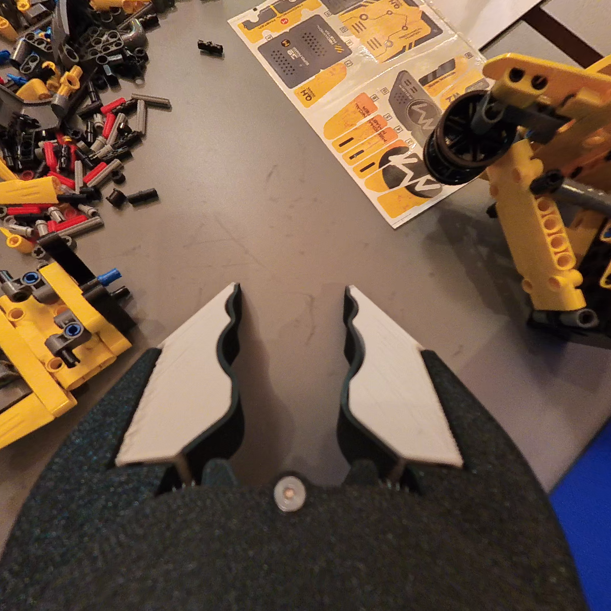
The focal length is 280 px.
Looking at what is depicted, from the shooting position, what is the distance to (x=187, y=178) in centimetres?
17.0

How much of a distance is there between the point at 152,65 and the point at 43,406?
216 millimetres

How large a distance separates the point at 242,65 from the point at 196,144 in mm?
68

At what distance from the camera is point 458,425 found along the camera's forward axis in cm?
6.9

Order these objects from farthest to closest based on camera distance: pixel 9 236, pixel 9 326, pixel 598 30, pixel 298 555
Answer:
1. pixel 598 30
2. pixel 9 236
3. pixel 9 326
4. pixel 298 555

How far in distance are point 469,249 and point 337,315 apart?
8.7cm

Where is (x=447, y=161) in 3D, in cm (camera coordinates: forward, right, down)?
(12.5, 6.0, -6.1)

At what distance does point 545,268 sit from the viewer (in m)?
0.124

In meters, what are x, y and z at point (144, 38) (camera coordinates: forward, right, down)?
(0.190, -0.107, -0.177)

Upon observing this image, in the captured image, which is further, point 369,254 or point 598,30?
point 598,30

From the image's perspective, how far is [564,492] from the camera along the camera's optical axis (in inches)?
5.07

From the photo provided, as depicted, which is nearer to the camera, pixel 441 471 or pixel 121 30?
pixel 441 471

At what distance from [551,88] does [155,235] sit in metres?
0.184

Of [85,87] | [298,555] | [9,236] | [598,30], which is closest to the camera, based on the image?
[298,555]

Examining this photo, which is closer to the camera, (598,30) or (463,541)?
(463,541)

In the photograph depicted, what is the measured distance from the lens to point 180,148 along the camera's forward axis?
17.5 cm

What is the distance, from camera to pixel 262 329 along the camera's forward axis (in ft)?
0.489

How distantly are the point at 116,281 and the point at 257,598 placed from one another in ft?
0.518

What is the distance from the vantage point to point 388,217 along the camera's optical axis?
0.558ft

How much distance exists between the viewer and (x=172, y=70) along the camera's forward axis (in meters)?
0.190

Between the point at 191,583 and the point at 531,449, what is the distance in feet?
0.543

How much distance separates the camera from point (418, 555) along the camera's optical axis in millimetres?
44

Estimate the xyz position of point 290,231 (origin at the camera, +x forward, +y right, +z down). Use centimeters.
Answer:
(16.5, -0.9, -4.3)
